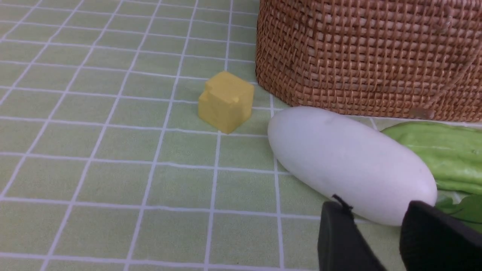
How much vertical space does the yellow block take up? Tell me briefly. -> I'd say 3.7 cm.
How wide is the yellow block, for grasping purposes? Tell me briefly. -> Close to 4.8 cm.
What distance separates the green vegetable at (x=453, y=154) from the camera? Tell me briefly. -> About 23.6 cm from the camera.
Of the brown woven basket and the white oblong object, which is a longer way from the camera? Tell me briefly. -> I think the brown woven basket.
